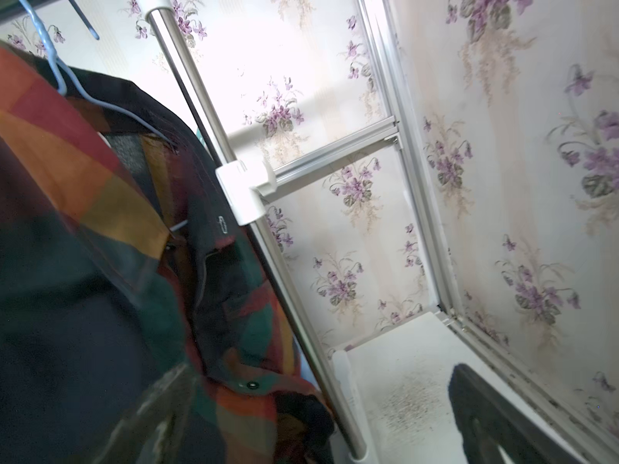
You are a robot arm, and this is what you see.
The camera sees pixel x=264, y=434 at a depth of 24cm.
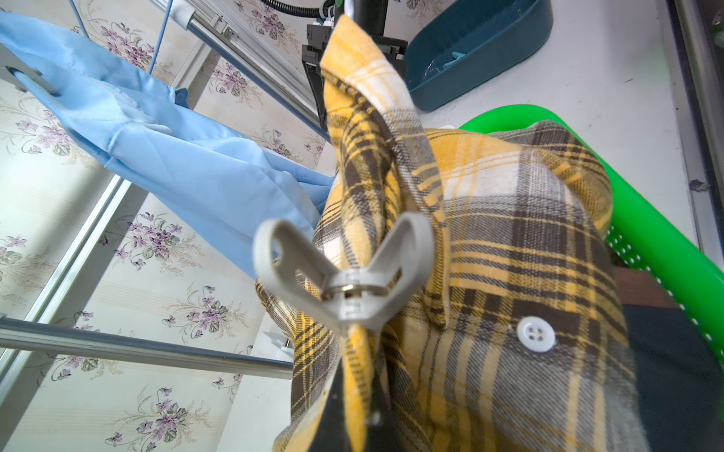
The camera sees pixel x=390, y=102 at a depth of 10cm.
